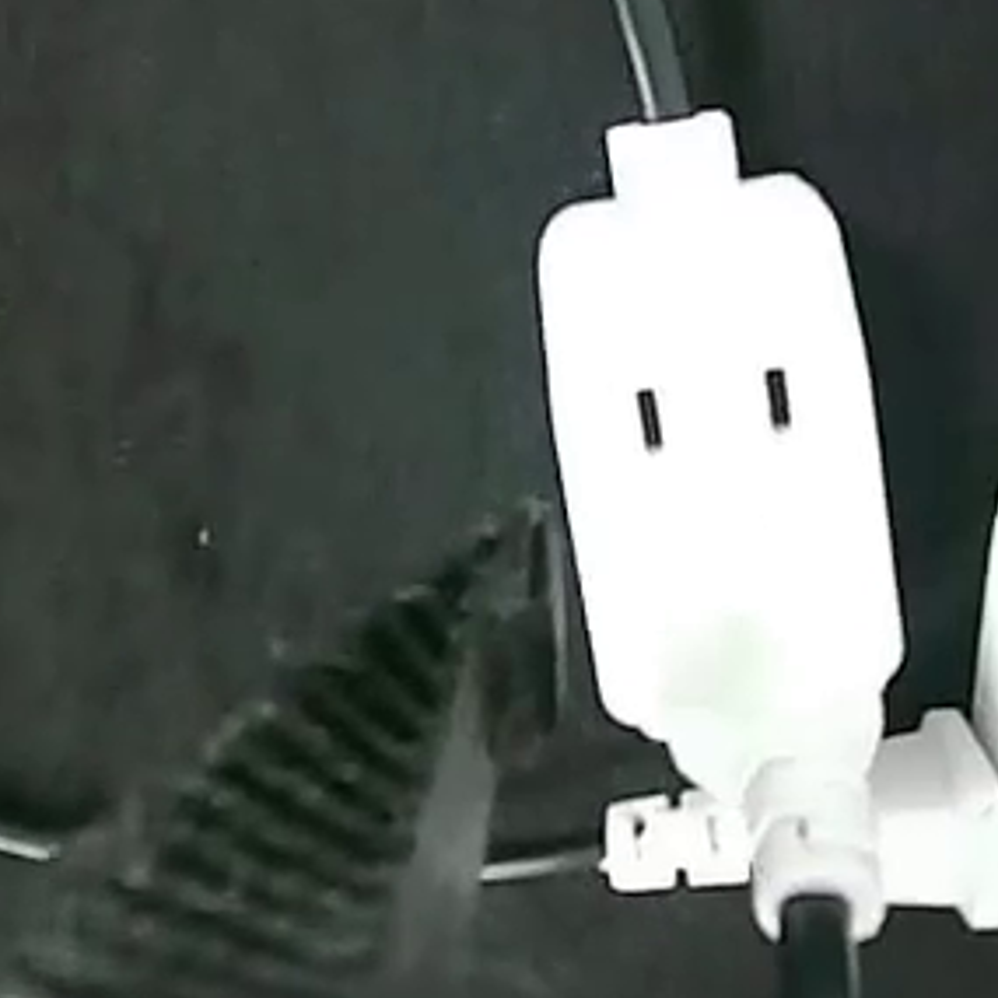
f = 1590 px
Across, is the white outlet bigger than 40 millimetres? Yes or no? no
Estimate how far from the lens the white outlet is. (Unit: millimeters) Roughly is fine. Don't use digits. one hundred thirty-nine millimetres
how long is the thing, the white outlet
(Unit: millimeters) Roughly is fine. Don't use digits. fifty-eight millimetres
